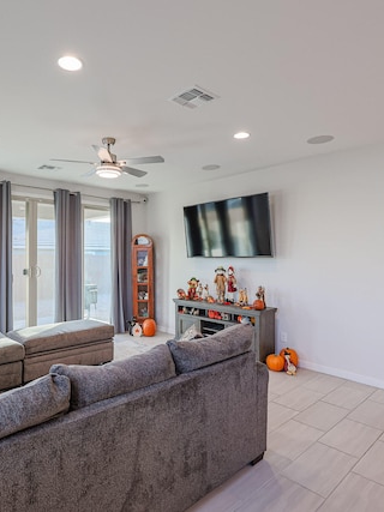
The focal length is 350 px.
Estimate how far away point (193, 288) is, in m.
5.293
